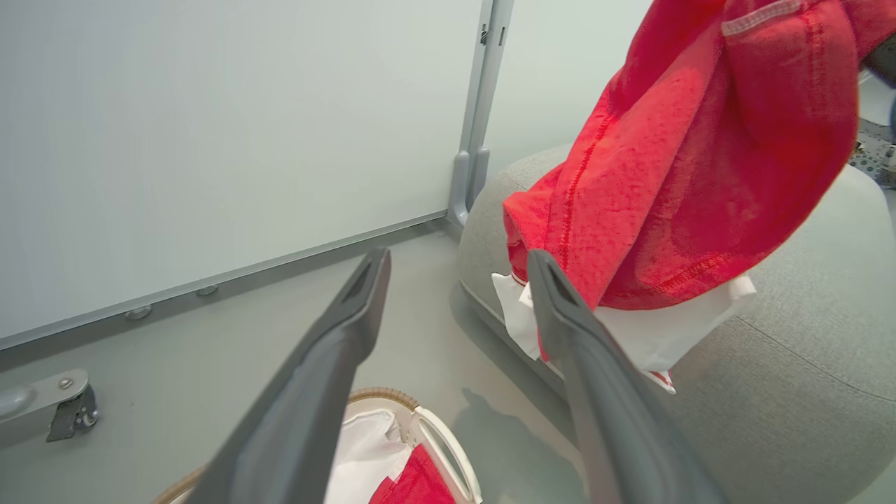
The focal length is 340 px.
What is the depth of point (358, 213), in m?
0.717
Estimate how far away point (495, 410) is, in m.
0.554
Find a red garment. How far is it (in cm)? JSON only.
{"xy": [695, 176], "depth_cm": 18.8}
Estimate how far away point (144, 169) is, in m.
0.445
